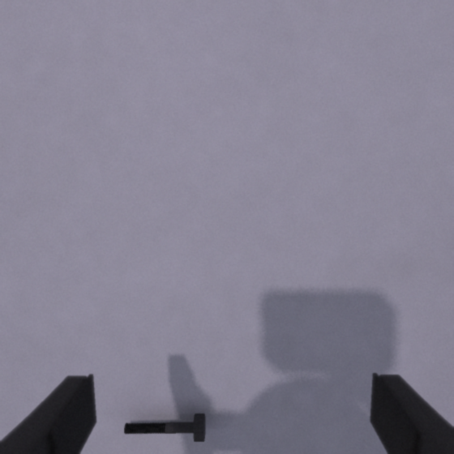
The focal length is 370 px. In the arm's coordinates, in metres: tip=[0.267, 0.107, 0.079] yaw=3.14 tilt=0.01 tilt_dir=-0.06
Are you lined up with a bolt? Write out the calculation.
Bolt: pixel (171, 427)
Going straight down, the gripper lands at: (233, 304)
Offset right in the image ≈ -0.030 m
Offset up in the image ≈ -0.058 m
Image right, in the arm's axes = (cos(yaw), sin(yaw)) = (cos(3.14), sin(3.14)) = (-1.000, 0.002)
Image up, in the arm's axes = (-sin(yaw), cos(yaw)) = (-0.002, -1.000)
Move = offset right × image right + offset up × image up = -0.030 × (-1.000, 0.002) + (-0.058) × (-0.002, -1.000) = (0.030, 0.058) m
New position = tip + move = (0.267, 0.107) + (0.030, 0.058) = (0.297, 0.165) m
Length of the move = √(0.030² + 0.058²) = 0.065 m
Lined up (within 0.02 m)? 0.065 ≥ 0.02, so no
